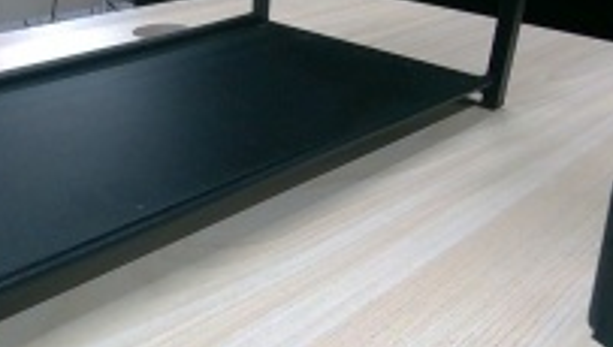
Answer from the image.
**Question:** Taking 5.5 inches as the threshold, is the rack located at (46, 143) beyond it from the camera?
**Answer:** yep

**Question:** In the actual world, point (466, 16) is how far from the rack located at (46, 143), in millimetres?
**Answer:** approximately 441 millimetres

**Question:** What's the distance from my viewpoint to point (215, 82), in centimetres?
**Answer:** approximately 40.7 centimetres

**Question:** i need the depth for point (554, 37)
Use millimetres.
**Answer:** approximately 600 millimetres

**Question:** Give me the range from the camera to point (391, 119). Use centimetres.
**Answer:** approximately 36.0 centimetres

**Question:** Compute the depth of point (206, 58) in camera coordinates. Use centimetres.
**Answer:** approximately 44.9 centimetres

